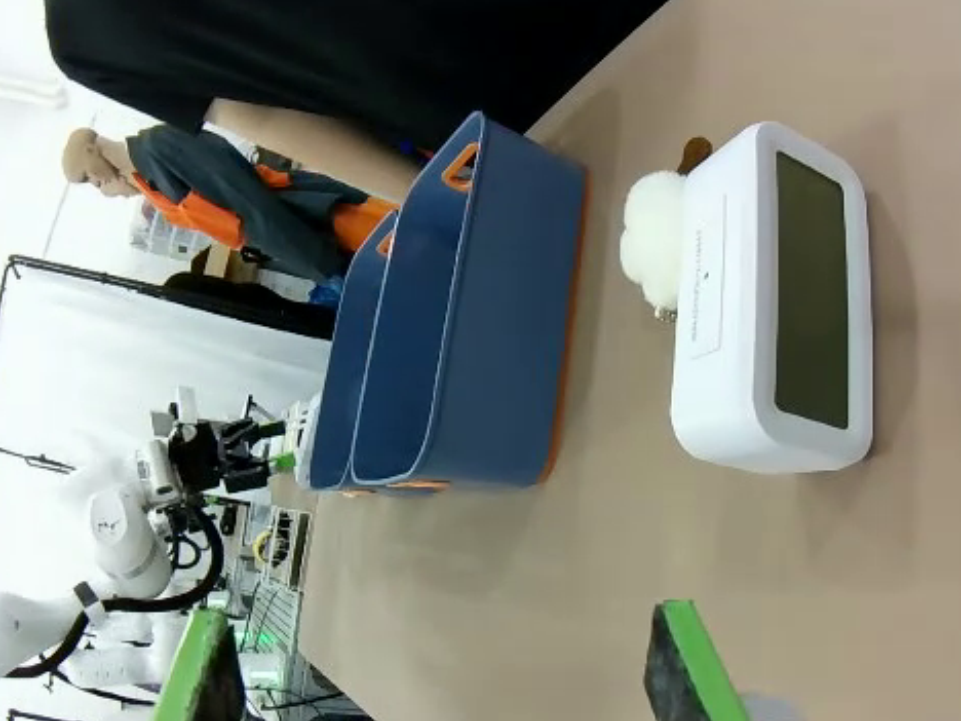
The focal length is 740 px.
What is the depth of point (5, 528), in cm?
322.4
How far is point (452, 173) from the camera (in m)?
0.613
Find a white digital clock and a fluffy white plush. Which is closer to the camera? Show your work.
White digital clock: pixel (775, 313), depth ≈ 25.3 cm
Fluffy white plush: pixel (651, 216), depth ≈ 38.7 cm
Depths: 25.3 < 38.7
Closer: white digital clock
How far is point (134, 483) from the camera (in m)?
0.916
